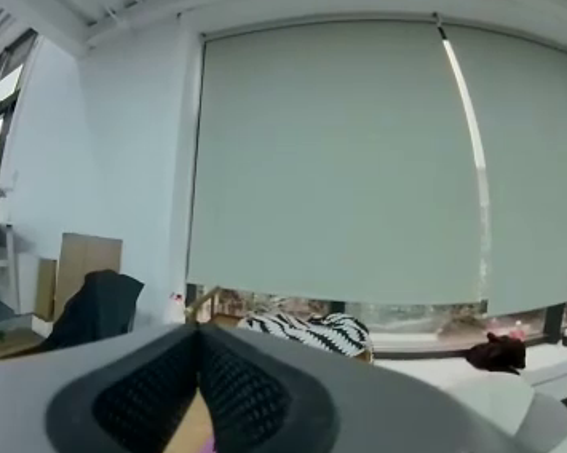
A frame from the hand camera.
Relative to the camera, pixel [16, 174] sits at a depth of 1.35 meters.
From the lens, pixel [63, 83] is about 1.35 meters away.
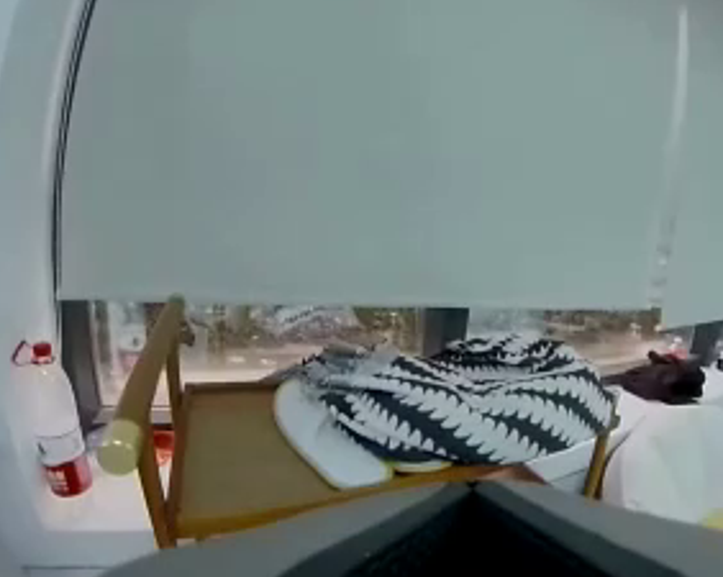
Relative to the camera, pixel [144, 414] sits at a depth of 0.30 meters.
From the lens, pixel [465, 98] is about 0.83 meters away.
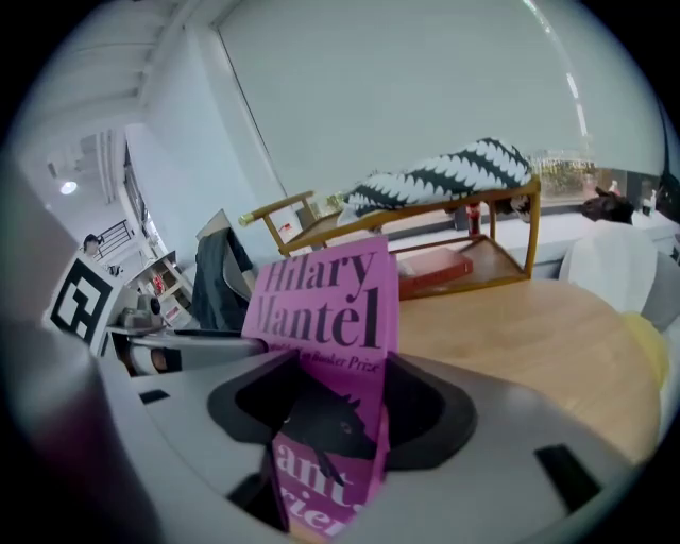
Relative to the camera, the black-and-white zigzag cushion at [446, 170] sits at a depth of 0.20 meters.
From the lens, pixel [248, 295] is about 0.60 meters away.
